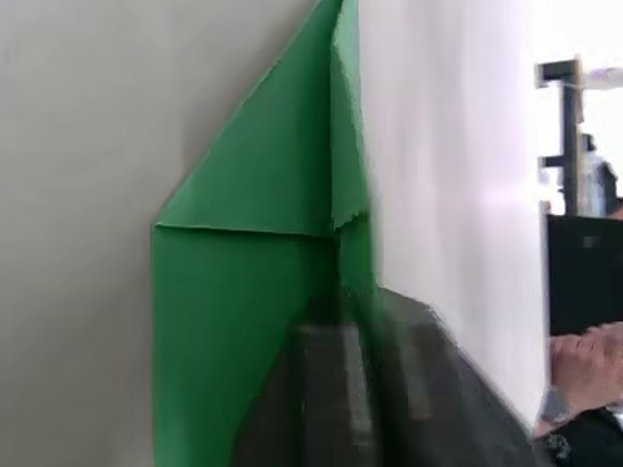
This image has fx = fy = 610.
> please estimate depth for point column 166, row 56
9.5 cm
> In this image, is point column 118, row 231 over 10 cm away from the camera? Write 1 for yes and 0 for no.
0
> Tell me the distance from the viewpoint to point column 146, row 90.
9.0 cm
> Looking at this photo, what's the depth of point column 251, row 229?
10.1 cm
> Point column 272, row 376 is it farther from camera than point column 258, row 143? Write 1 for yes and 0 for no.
0
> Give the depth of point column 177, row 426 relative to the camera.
8.8 cm
